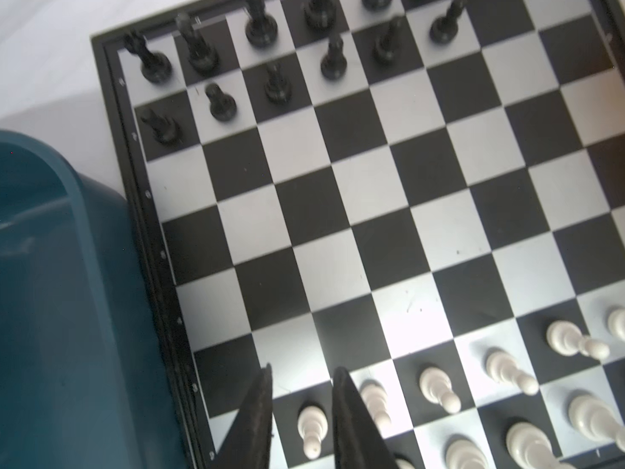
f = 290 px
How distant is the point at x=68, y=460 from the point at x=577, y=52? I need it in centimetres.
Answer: Looks like 38.7 cm.
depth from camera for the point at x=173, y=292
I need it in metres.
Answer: About 0.166 m.
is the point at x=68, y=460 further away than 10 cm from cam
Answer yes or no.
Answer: yes
